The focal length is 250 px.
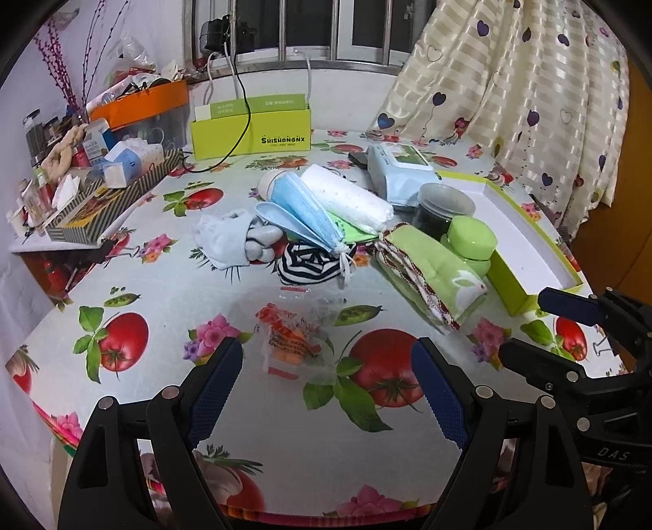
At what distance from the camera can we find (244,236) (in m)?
0.22

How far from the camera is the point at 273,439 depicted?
13.7cm

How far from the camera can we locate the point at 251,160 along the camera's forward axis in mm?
464

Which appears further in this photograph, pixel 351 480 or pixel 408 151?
pixel 408 151

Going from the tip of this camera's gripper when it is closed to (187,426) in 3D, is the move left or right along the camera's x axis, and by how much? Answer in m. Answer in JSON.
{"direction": "left", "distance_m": 0.041}

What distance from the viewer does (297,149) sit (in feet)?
1.64

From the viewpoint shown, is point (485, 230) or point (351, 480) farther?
point (485, 230)

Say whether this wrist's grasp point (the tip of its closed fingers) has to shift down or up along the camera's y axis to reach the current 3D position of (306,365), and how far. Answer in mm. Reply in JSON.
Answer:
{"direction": "down", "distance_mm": 26}

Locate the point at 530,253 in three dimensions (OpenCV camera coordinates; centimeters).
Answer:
(31.1, -3.1, 28.3)

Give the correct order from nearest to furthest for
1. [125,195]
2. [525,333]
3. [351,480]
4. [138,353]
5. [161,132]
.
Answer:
[351,480] < [138,353] < [525,333] < [125,195] < [161,132]

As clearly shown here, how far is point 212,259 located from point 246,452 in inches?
7.15

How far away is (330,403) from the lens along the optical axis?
157 mm

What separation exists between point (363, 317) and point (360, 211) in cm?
10.3

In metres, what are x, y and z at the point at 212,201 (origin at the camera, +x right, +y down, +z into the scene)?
(-0.169, -0.110, 0.343)

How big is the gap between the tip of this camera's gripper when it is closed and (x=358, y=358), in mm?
65

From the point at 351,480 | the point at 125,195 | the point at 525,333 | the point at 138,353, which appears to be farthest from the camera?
the point at 125,195

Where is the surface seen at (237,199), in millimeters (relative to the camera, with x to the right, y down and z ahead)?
(-128, -109, 344)

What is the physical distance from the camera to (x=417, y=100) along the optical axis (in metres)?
0.52

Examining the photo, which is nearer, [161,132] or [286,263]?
[286,263]

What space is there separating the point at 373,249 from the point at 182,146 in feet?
2.31

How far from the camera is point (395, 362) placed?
180mm

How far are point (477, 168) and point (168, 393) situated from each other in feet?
2.21

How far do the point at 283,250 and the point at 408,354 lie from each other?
0.15 meters

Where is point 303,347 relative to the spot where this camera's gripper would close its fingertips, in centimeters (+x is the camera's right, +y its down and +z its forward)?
(-1.4, 1.5, 3.4)

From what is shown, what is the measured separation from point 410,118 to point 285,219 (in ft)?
1.90

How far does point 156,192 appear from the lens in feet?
1.23

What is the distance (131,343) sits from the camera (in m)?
0.17
